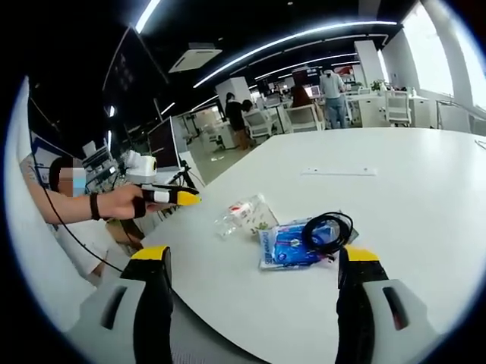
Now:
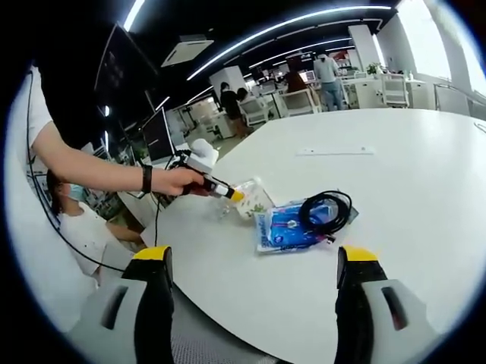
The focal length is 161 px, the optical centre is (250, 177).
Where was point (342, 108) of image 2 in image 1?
[345, 125]
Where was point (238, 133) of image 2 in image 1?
[241, 144]
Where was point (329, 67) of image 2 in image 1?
[334, 83]
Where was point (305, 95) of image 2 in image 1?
[310, 111]
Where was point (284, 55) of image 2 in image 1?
[290, 68]
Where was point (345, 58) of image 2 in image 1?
[349, 73]
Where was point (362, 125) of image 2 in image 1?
[365, 145]
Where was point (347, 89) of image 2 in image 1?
[351, 105]
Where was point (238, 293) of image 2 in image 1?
[241, 306]
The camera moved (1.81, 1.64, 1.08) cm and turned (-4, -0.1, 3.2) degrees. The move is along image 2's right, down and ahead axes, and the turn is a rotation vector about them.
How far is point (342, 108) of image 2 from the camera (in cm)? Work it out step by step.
Same point in image 1: (345, 125)
Lens distortion: too large to triangulate
Depth by eye: about 228.9 cm
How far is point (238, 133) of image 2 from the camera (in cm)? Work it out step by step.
Same point in image 1: (241, 144)
Lens distortion: small
With the camera's turn undone = (241, 144) rotated by (4, 0.1, -3.2) degrees = (239, 133)
Parallax in x = 239 - 238 = 1 px, too small to triangulate
Depth by eye: about 389.3 cm
